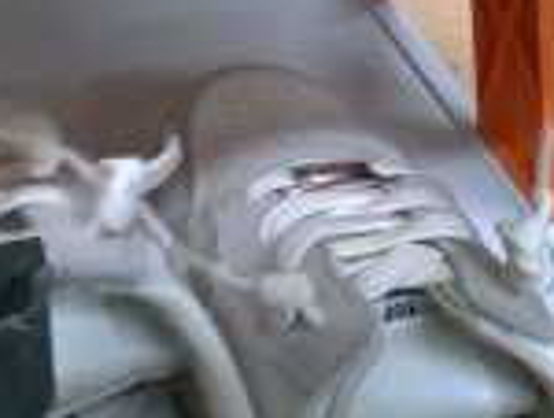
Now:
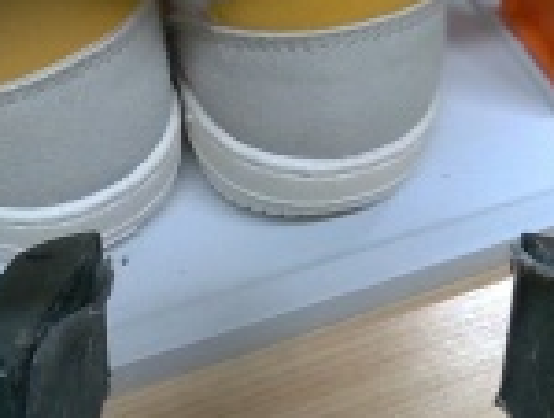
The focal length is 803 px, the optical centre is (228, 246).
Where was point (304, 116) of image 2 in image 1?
hidden
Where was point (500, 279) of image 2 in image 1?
hidden
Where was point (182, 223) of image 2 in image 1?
hidden
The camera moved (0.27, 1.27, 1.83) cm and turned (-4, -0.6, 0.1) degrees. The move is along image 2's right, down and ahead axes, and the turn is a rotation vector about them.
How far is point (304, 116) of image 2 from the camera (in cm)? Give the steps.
Same point in image 1: hidden, so can't triangulate
Depth by eye ≈ 16.1 cm
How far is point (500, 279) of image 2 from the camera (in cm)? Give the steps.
Same point in image 1: hidden, so can't triangulate
Depth by eye ≈ 19.9 cm
